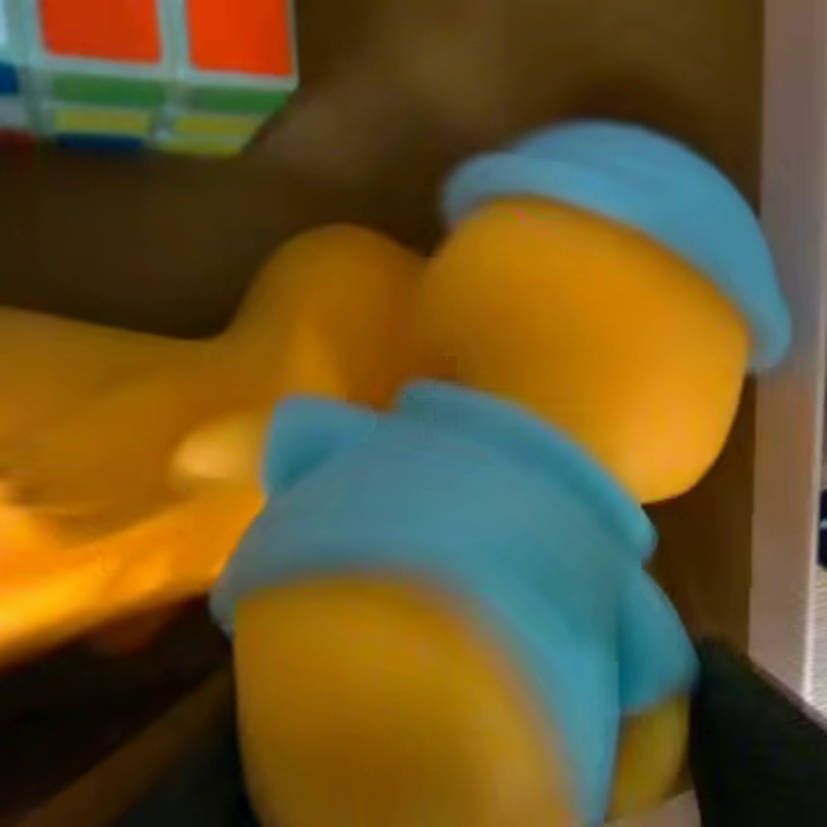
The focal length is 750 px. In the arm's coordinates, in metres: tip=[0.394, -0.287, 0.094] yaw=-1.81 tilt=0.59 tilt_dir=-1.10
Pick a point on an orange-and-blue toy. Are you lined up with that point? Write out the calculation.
Orange-and-blue toy: pixel (540, 460)
Spot straight below the gripper: (488, 679)
Offset right in the image ≈ 0.001 m
Offset up in the image ≈ 0.029 m
Image right, in the arm's axes = (cos(yaw), sin(yaw)) = (cos(-1.81), sin(-1.81)) = (-0.237, -0.972)
Image up, in the arm's axes = (-sin(yaw), cos(yaw)) = (0.972, -0.237)
Move = offset right * image right + offset up * image up = 0.001 * (-0.237, -0.972) + 0.029 * (0.972, -0.237) = (0.028, -0.008) m
Goal = tip + move = (0.394, -0.287) + (0.028, -0.008) = (0.422, -0.295) m
Distance to move = sqrt(0.028^2 + (-0.008)^2) = 0.029 m
Lined up (within 0.02 m)? 0.029 >= 0.02, so no
